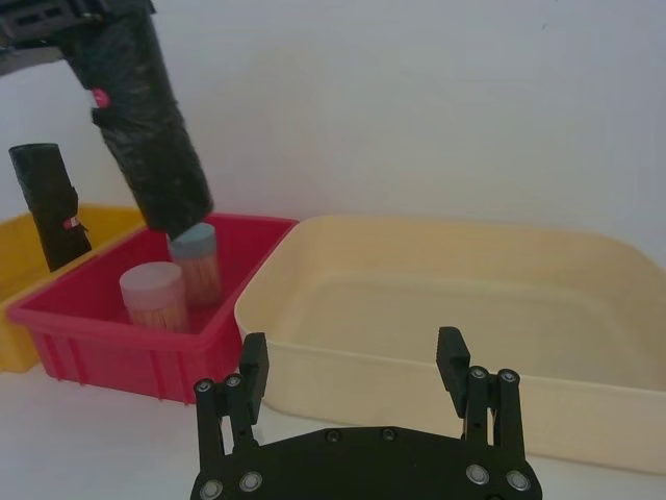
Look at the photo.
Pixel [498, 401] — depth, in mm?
~135 mm
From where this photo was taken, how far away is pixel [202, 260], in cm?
~42.4 cm
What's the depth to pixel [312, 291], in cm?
~47.9 cm
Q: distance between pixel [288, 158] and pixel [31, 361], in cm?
~34.2 cm
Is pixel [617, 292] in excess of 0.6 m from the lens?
no
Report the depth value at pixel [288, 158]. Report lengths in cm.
~52.2 cm
